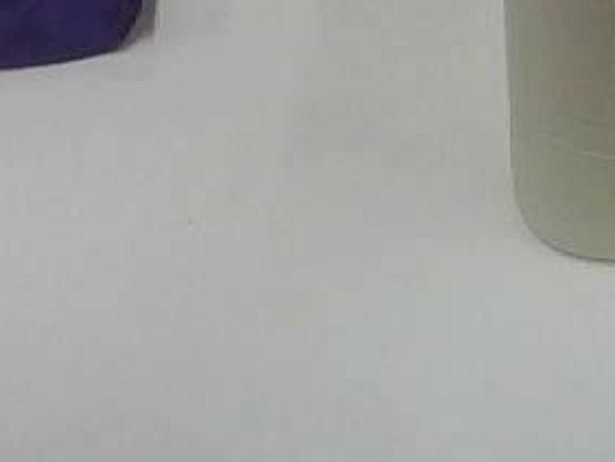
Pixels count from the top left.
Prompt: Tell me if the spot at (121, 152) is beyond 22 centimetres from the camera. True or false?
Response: True.

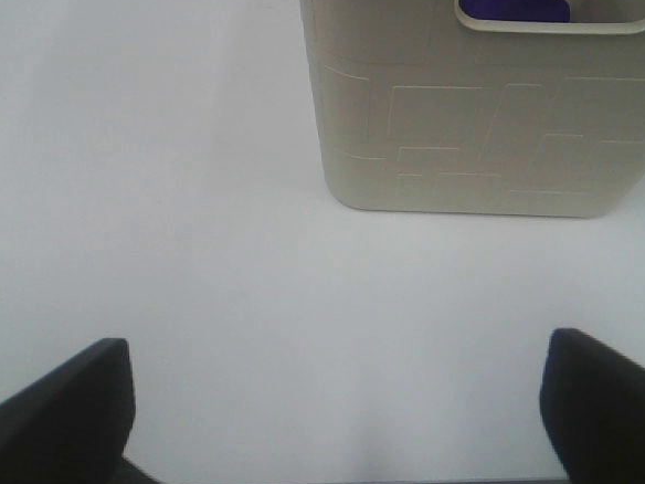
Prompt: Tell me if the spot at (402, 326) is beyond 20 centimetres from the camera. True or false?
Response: True.

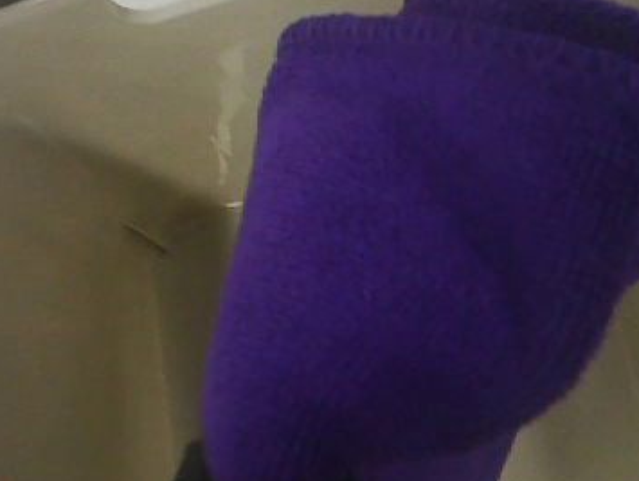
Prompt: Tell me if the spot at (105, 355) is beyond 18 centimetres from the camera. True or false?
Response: True.

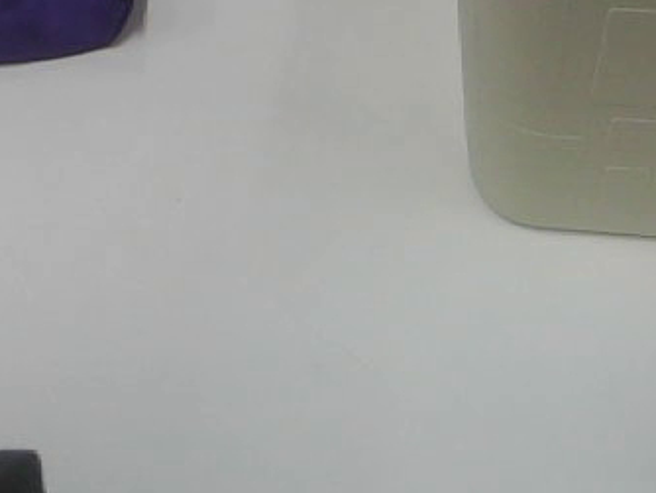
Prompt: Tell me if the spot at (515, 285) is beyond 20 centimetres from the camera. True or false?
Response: True.

